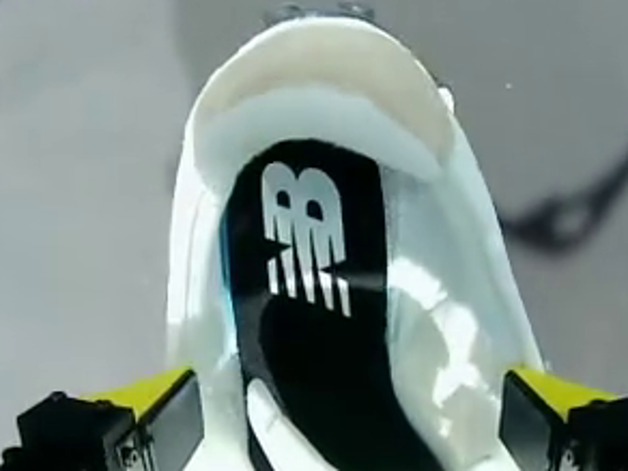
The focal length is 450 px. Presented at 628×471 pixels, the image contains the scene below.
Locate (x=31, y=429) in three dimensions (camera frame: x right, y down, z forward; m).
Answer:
(-0.053, 0.036, 0.067)

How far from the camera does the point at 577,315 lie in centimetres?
19.2

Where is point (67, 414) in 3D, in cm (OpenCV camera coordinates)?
(-4.7, 3.4, 7.2)

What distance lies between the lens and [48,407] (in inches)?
2.86

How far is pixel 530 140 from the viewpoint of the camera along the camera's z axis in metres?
0.178

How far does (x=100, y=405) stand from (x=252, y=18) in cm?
16.1

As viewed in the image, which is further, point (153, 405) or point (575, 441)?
point (153, 405)

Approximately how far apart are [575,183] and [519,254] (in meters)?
0.042

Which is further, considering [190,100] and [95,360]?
[95,360]

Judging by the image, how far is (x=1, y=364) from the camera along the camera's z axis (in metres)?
0.230

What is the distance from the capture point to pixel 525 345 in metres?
0.114

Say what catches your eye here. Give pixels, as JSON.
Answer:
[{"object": "black insole", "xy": [310, 300]}, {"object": "shoe", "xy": [364, 127]}]

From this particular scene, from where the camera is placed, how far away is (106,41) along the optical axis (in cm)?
18.5

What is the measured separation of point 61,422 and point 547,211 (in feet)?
0.636

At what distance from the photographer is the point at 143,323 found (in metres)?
0.212

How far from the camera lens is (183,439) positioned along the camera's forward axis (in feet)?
0.315

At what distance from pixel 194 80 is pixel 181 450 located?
14.9 cm

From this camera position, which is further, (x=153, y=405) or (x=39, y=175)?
(x=39, y=175)
